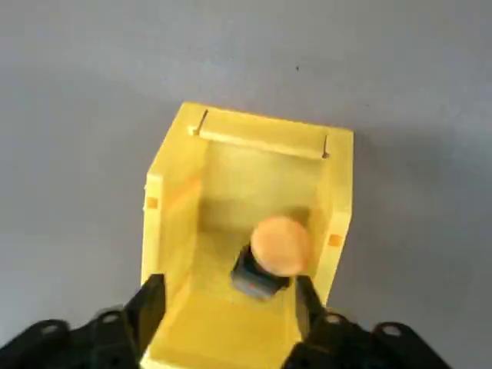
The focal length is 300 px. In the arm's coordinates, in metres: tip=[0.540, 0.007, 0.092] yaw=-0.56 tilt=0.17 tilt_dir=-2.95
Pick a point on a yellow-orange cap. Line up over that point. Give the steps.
Yellow-orange cap: pixel (276, 250)
Where the gripper would land: (252, 226)
Gap right in the image ≈ 0.022 m
Gap up in the image ≈ -0.001 m
Image right, in the arm's axes = (cos(yaw), sin(yaw)) = (cos(-0.56), sin(-0.56)) = (0.847, -0.531)
Image up, in the arm's axes = (-sin(yaw), cos(yaw)) = (0.531, 0.847)
Move = gap right * image right + gap up * image up = 0.022 * (0.847, -0.531) + (-0.001) * (0.531, 0.847) = (0.018, -0.013) m
Goal = tip + move = (0.540, 0.007) + (0.018, -0.013) = (0.558, -0.006) m
Distance to move = sqrt(0.018^2 + (-0.013)^2) = 0.022 m
Already lined up (within 0.02 m)? 0.022 >= 0.02, so no
